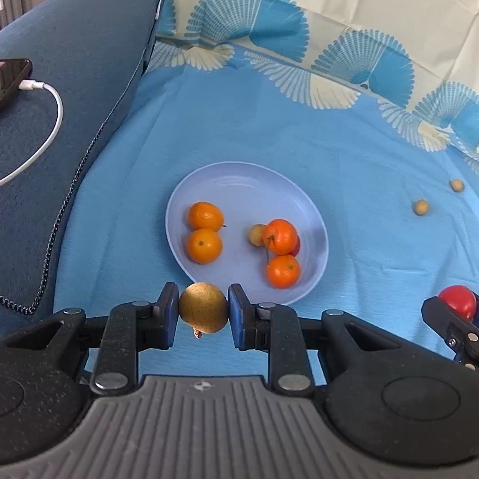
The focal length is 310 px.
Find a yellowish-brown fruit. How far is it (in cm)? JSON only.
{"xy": [203, 304], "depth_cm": 13.0}
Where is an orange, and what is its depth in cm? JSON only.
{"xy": [203, 244], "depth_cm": 31.2}
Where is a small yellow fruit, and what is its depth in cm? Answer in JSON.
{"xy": [421, 206], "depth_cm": 43.4}
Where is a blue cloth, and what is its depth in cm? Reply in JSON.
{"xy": [191, 118], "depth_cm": 45.8}
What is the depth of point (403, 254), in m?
0.389
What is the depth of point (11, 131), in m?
0.214
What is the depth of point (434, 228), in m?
0.432
